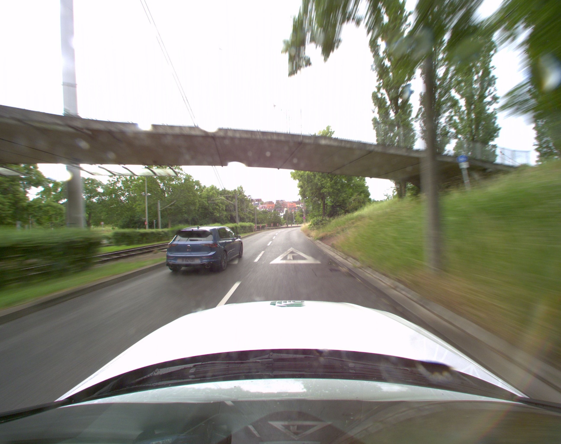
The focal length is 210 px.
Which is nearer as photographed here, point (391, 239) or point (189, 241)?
point (189, 241)

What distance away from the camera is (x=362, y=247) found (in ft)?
25.0

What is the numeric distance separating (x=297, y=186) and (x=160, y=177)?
11.3 metres

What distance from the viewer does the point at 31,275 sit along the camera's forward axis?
580 centimetres

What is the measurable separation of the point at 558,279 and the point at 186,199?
53.5 m

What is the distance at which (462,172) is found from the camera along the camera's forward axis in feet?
45.2

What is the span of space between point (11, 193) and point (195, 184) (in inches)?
1058

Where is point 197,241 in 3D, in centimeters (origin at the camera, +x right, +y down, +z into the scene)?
(-239, 56, 578)

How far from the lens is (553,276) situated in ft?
7.48

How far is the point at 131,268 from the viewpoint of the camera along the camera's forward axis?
679cm

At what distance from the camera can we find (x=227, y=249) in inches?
279

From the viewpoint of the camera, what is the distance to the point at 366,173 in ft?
49.8

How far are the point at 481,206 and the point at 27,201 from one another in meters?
46.5

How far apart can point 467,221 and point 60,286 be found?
962 centimetres

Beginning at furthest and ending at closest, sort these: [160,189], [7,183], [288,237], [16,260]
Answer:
[160,189] > [7,183] > [288,237] > [16,260]

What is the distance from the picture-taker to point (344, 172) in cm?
1517

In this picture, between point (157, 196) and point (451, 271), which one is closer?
point (451, 271)

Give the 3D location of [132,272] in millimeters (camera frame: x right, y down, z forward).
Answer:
(-4595, 1534, 6368)

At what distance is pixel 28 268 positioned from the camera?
227 inches

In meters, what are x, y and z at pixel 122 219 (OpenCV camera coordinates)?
(-42.15, -0.29, 54.71)

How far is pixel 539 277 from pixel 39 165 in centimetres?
1974

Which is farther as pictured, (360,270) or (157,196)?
(157,196)

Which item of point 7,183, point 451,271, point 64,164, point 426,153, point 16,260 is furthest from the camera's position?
point 7,183
